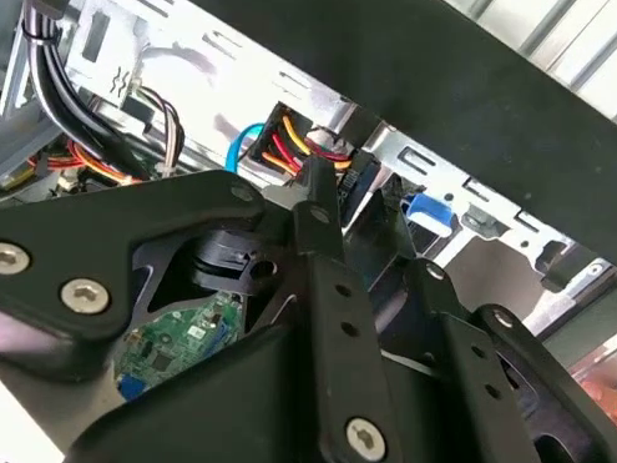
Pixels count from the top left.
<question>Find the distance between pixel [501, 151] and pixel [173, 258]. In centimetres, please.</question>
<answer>10.2 centimetres or so.</answer>
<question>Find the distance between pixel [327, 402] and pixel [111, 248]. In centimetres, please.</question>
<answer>4.1 centimetres or so.</answer>
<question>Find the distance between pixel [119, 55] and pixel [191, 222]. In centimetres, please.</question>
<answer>19.9 centimetres or so.</answer>
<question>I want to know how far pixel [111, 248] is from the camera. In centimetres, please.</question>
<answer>Depth: 7.9 centimetres.</answer>
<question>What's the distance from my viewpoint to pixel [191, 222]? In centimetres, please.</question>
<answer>9.6 centimetres from the camera.</answer>
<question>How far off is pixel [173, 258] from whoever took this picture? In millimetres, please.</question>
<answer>Somewhere near 102 millimetres.</answer>
